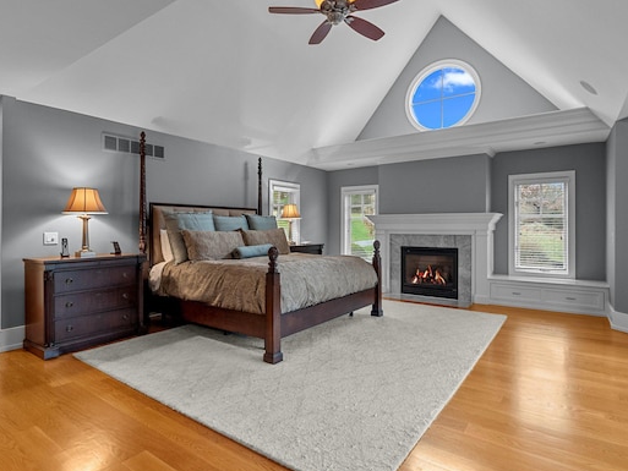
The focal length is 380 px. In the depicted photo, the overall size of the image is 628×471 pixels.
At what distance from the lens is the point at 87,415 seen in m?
2.38

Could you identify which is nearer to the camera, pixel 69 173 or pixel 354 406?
pixel 354 406

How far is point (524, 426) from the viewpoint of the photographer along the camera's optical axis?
2300mm

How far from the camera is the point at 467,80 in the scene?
639cm

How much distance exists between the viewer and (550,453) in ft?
6.64

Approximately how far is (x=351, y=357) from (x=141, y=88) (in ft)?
11.8

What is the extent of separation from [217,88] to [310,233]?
146 inches

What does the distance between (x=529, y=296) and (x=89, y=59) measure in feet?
20.6

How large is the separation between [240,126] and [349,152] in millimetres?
2255

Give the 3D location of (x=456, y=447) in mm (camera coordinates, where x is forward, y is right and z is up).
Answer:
(2071, 762, -1139)

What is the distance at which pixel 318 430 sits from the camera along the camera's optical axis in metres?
2.20

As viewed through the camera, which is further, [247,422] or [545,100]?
[545,100]

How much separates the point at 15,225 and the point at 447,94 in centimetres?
635

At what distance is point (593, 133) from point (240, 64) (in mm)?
4695

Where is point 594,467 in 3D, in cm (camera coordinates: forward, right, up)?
(190, 137, -114)

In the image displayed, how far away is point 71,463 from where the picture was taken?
1890 millimetres

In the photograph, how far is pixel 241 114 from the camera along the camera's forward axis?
537 centimetres

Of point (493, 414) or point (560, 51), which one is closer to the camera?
point (493, 414)

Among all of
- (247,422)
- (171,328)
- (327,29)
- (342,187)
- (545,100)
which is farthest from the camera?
(342,187)

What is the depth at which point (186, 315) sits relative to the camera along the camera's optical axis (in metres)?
4.08

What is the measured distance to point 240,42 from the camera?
4.29m

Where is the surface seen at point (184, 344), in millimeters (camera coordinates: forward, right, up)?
(3809, -1300, -1090)

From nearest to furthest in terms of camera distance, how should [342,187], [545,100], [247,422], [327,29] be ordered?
[247,422] → [327,29] → [545,100] → [342,187]
